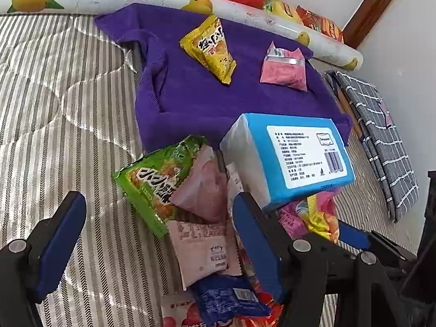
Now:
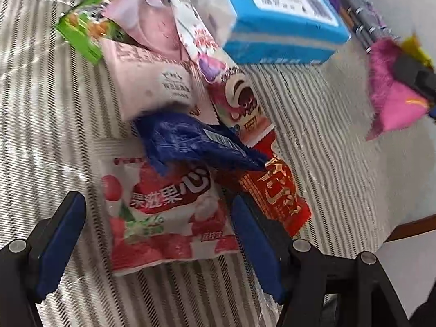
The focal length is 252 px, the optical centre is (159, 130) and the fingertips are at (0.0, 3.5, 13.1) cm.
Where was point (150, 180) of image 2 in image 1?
[193, 317]
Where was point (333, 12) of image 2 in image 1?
[345, 158]
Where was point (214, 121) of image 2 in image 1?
[238, 272]
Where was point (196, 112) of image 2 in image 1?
[227, 267]
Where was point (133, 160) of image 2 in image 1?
[183, 304]
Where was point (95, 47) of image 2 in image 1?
[159, 222]
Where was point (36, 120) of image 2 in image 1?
[108, 273]
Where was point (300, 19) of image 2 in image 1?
[317, 185]
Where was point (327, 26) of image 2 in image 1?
[338, 180]
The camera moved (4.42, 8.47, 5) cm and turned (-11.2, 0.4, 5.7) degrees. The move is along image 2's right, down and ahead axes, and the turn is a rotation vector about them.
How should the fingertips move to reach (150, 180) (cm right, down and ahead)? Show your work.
In image 1: (193, 317)
Lens distortion: too large to triangulate
Depth ≈ 12.9 cm
Right of the camera = (x - centre x) × depth / focal length = (150 - 159) × 12.9 / 252 = -0.5 cm
Down from the camera = (y - centre y) × depth / focal length = (180 - 130) × 12.9 / 252 = 2.6 cm
Offset = (right, down, depth) - fingertips = (-0.5, 2.6, 12.9) - (0.0, 3.5, 13.1) = (-0.5, -0.9, -0.2) cm
If I closed now, would that point be between the fingertips? yes
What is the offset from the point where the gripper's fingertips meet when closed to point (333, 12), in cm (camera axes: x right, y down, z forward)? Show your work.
In image 1: (345, 158)
Lens distortion: too large to triangulate
Depth ≈ 19.2 cm
Right of the camera ≈ 18.0 cm
Down from the camera ≈ -12.1 cm
Offset = (right, down, depth) - fingertips = (18.0, -12.1, 19.2) - (0.0, 3.5, 13.1) = (18.0, -15.6, 6.1) cm
If I closed now, would that point be between the fingertips? no
